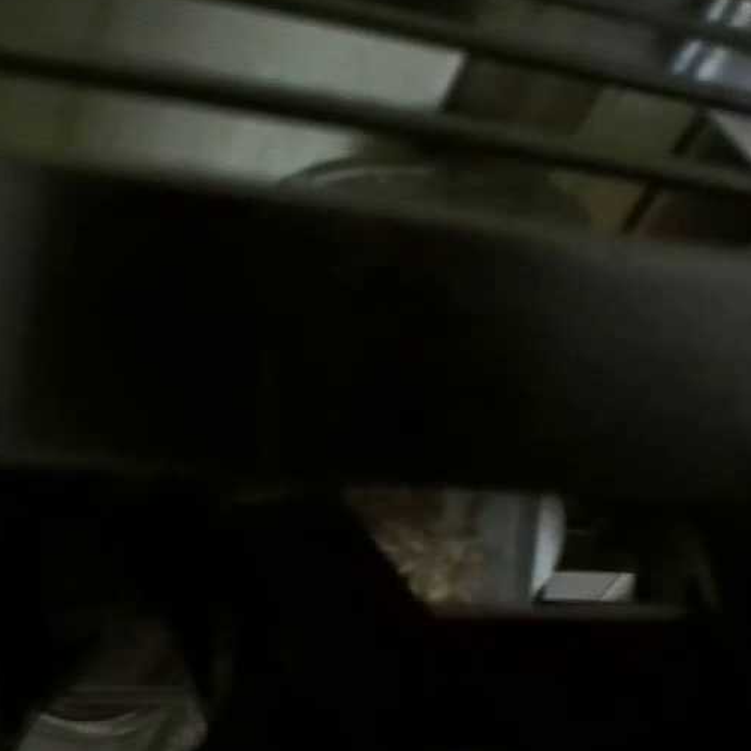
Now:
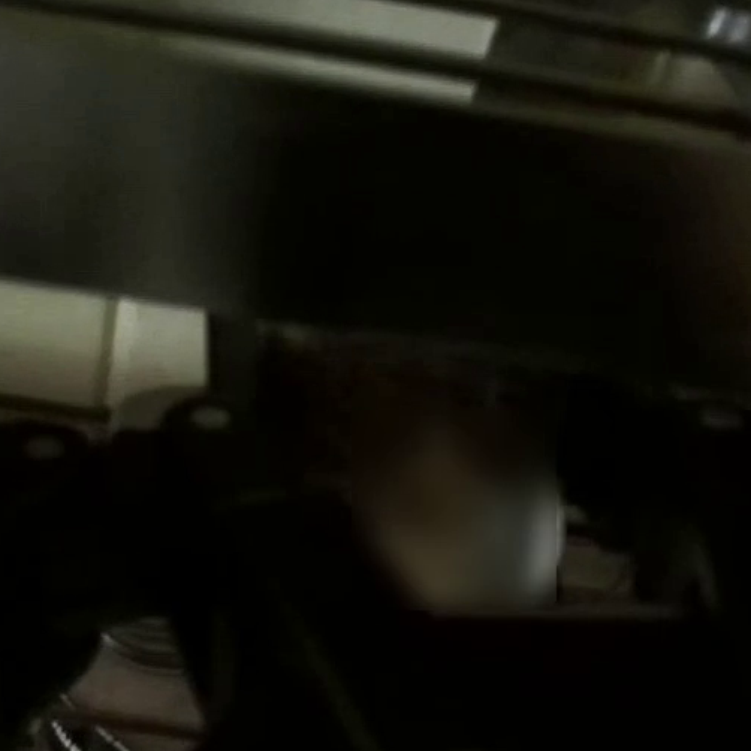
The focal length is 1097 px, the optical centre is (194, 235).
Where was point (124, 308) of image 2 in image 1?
hidden
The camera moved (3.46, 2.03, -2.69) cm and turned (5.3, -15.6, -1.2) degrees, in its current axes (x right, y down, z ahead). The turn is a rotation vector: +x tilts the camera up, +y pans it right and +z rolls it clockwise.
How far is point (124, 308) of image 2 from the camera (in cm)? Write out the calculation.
Match in image 1: hidden, so can't triangulate
Estimated depth ≈ 21.0 cm
